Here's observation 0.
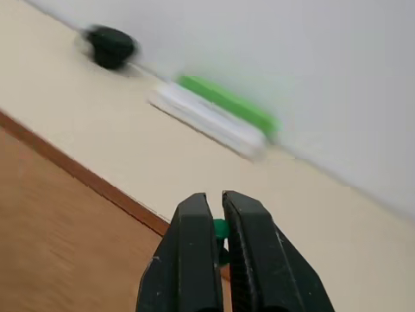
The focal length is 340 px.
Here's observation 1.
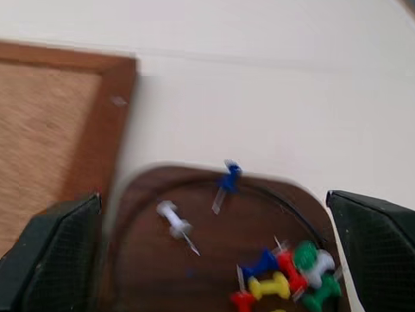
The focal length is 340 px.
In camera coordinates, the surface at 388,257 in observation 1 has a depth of 8 centimeters.
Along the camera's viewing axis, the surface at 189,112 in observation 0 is 53 centimeters out.
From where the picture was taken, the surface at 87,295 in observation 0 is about 19 centimeters away.
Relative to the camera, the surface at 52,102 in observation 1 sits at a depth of 16 centimeters.
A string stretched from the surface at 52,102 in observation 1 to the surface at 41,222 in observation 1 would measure 11 centimeters.
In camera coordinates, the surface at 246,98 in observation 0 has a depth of 64 centimeters.
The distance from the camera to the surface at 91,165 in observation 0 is 32 centimeters.
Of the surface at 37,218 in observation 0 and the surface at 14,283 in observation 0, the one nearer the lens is the surface at 14,283 in observation 0.
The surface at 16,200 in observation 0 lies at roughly 22 centimeters from the camera.
